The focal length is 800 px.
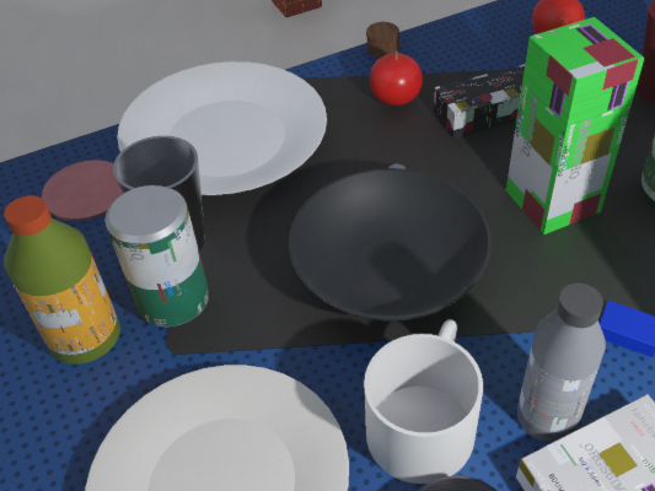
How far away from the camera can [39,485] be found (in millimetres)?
656

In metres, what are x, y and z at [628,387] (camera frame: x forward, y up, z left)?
(0.678, -0.123, -0.260)

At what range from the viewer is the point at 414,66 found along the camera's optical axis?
2.999 feet

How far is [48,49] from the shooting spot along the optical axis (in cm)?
226.7

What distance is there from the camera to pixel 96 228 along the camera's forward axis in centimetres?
83.9

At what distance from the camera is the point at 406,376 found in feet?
2.212

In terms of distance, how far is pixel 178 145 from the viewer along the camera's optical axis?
764 millimetres

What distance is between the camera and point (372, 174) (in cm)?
81.1

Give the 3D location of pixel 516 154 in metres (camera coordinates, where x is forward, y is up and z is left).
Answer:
(0.793, 0.092, -0.190)

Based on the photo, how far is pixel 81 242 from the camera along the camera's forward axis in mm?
667

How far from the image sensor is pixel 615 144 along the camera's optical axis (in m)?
0.741

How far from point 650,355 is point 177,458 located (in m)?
0.413

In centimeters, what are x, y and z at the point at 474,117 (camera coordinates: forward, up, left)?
(88.8, 14.4, -16.5)
